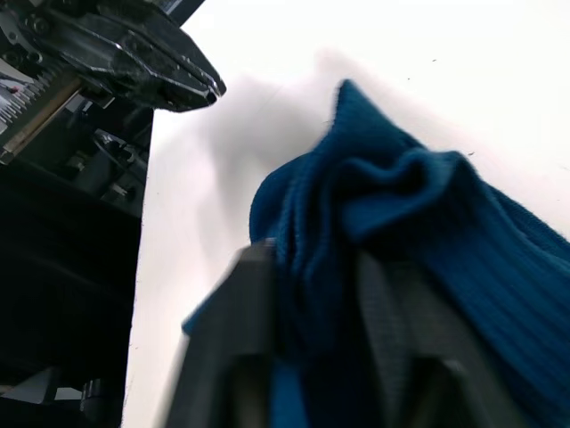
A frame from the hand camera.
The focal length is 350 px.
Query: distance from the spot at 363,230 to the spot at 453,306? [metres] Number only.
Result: 0.024
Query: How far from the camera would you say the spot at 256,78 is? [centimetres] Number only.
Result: 25.8
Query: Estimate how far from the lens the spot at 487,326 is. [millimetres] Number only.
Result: 68
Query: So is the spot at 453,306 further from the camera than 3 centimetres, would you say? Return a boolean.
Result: True
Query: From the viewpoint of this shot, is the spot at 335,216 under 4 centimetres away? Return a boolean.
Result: False
